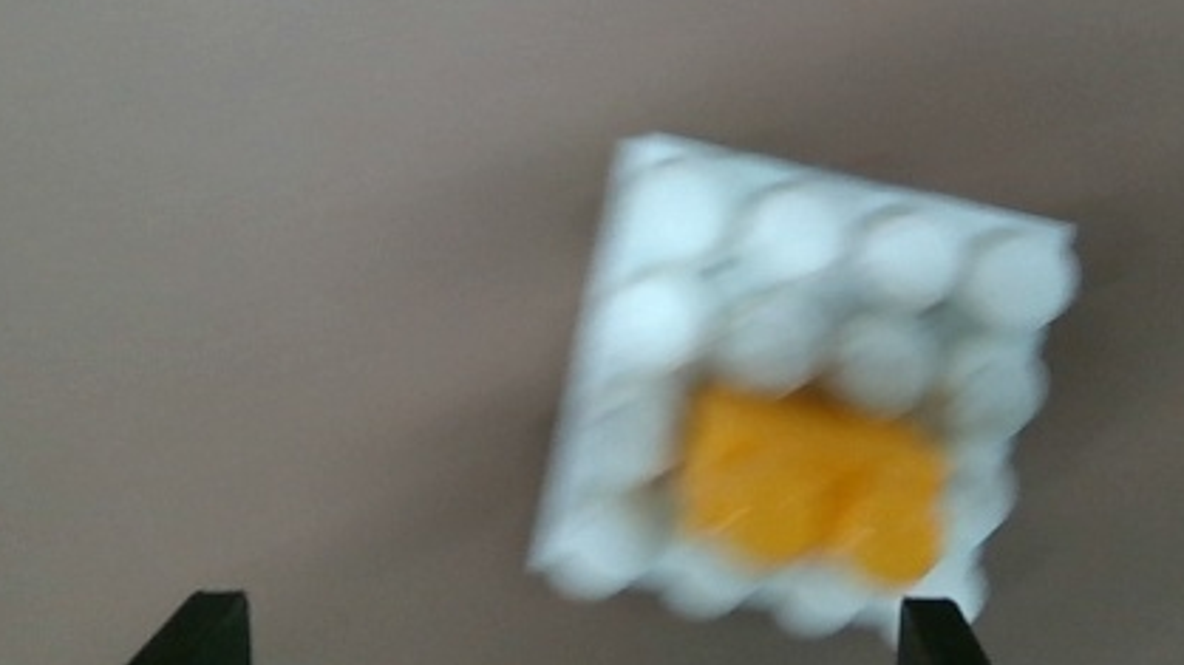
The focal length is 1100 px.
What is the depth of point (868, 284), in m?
0.30
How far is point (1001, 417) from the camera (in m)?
0.31
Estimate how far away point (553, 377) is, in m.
0.32
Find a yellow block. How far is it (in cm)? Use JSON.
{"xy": [811, 479], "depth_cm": 28.2}
